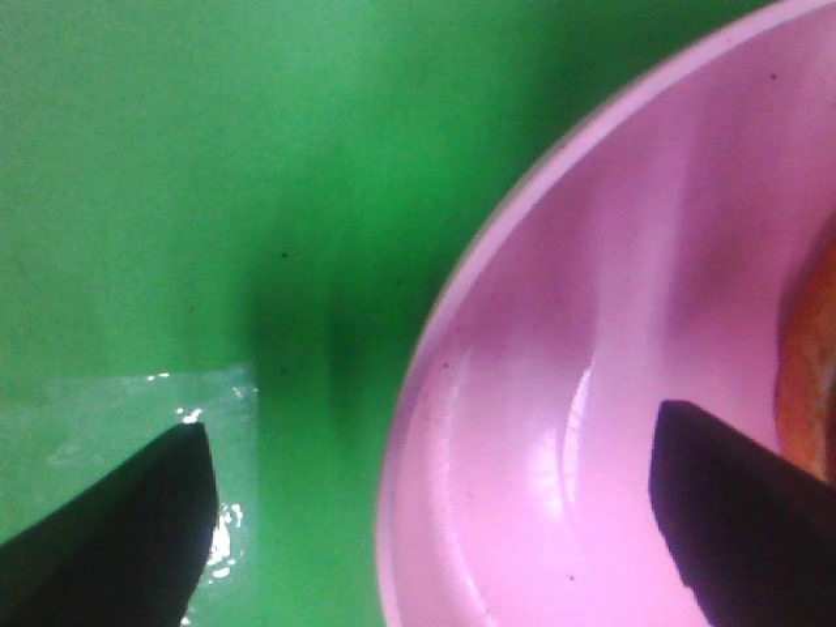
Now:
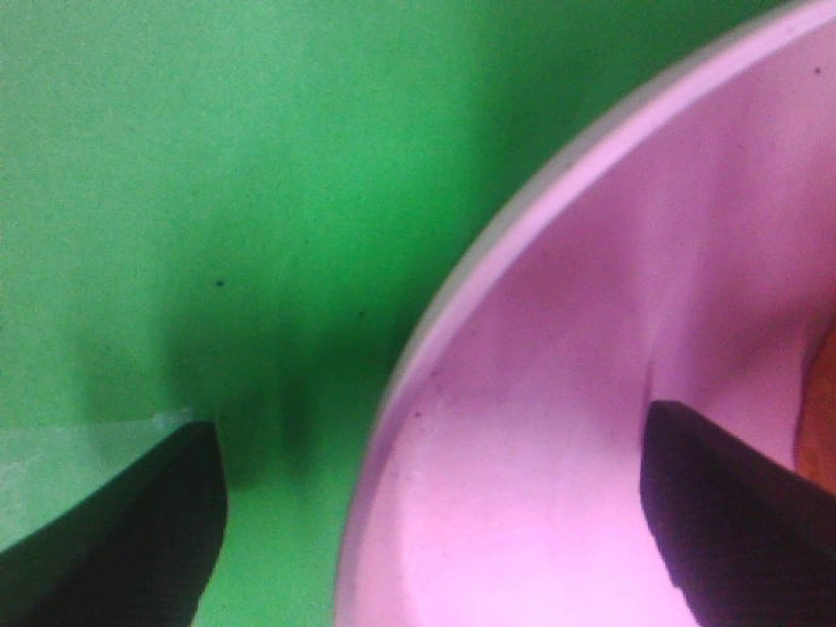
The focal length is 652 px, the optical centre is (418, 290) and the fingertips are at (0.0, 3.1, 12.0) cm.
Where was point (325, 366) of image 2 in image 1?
[368, 325]
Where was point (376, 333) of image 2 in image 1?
[410, 298]
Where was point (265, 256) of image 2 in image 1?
[321, 233]
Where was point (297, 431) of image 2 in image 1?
[343, 382]
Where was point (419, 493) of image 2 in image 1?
[447, 436]
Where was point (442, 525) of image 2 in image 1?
[467, 467]
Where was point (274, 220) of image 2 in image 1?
[329, 202]
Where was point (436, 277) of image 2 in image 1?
[457, 250]
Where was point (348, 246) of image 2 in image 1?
[389, 224]
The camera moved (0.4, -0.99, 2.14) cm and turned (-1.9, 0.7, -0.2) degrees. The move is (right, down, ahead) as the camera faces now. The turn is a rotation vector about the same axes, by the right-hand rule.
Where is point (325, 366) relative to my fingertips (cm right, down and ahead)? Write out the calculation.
Match in image 1: (368, 325)
Lens distortion: small
Corrected for the turn = (368, 325) rotated by (1.9, -0.7, 0.2) degrees = (360, 303)
Shift in y = 303 − 366 = -63 px
Pixels from centre = 303 − 290 = 13 px
Depth = (focal length × move down − pixels from centre × move ahead) / shift = (652 × (-0.99) − 13 × 2.14) / (-63) = (-645.48 − 27.82) / (-63) = -673.3 / (-63) = 10.7 cm
Right of the camera = (x − centre x) × depth / focal length = (325 − 418) × 10.7 / 652 = -1.5 cm
Down from the camera = (y − centre y) × depth / focal length = (366 − 290) × 10.7 / 652 = 1.2 cm
From the fingertips = (right, down, depth) − fingertips = (-1.5, 1.2, 10.7) − (0.0, 3.1, 12.0) = (-1.5, -1.9, -1.3) cm
Would closing now pinch that exact spot? no
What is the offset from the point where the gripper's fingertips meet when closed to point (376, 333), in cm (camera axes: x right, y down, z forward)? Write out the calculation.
Match in image 1: (410, 298)
Lens distortion: small
Corrected for the turn = (410, 298) rotated by (1.9, -0.7, 0.2) degrees = (402, 276)
Shift in y = 276 − 333 = -57 px
Pixels from centre = 276 − 290 = -14 px
Depth = (focal length × move down − pixels from centre × move ahead) / shift = (652 × (-0.99) − (-14) × 2.14) / (-57) = (-645.48 − (-29.96)) / (-57) = -615.52 / (-57) = 10.8 cm
Right of the camera = (x − centre x) × depth / focal length = (376 − 418) × 10.8 / 652 = -0.7 cm
Down from the camera = (y − centre y) × depth / focal length = (333 − 290) × 10.8 / 652 = 0.7 cm
From the fingertips = (right, down, depth) − fingertips = (-0.7, 0.7, 10.8) − (0.0, 3.1, 12.0) = (-0.7, -2.4, -1.2) cm
Would closing now pinch that exact spot? no
